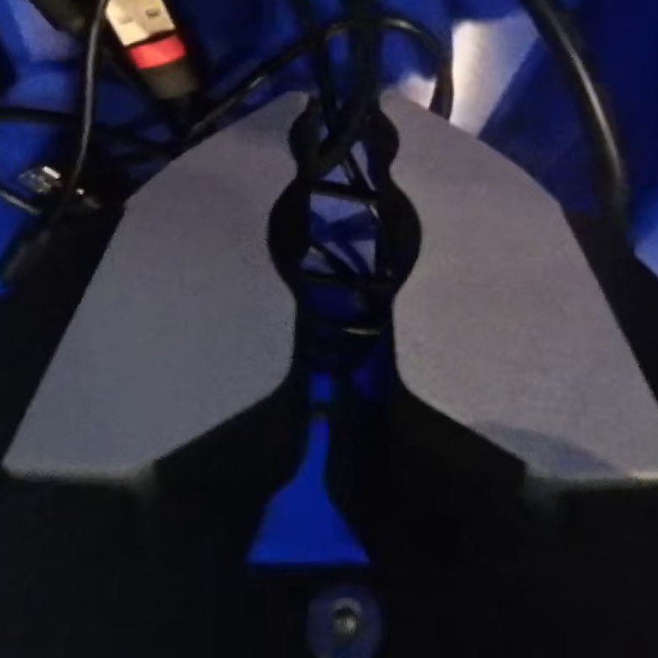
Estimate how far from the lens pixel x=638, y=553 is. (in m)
Roughly 0.064m from the viewpoint.
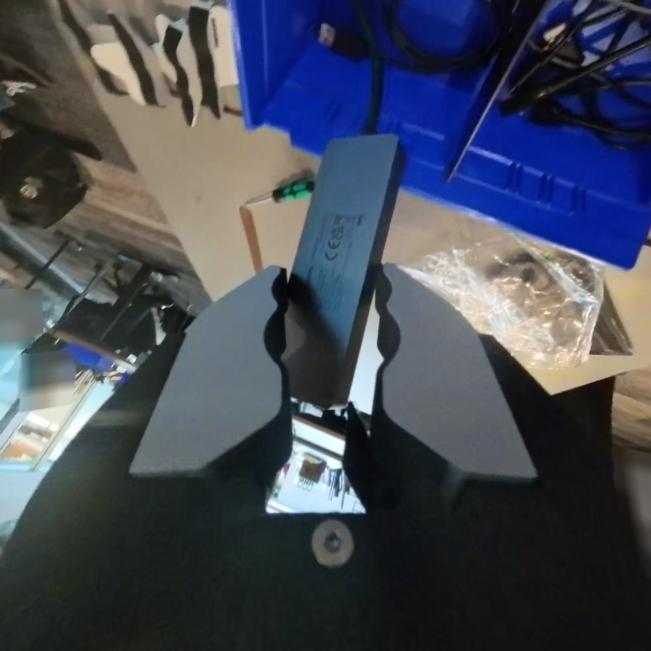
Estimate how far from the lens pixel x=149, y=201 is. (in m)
Roughly 2.018m from the viewpoint.
